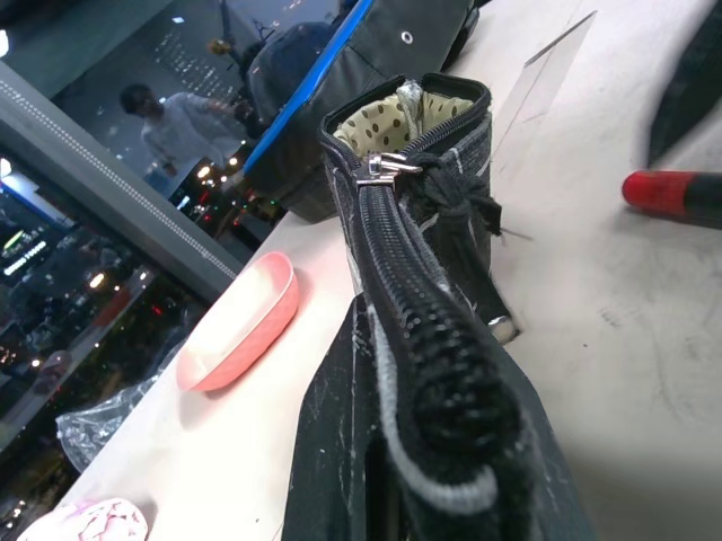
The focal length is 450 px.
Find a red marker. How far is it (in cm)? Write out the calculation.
Position in the image: (680, 194)
Opposite edges: (671, 215), (674, 172)
Apparent span = sqrt((674 - 671)^2 + (215 - 172)^2) = 43 px
Physical span ≈ 1.7 cm
Distance = focal length * physical span / apparent span = 450 * 1.7 / 43 = 17.8 cm
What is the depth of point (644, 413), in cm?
13.9
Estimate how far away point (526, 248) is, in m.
0.23
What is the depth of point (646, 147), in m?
0.22
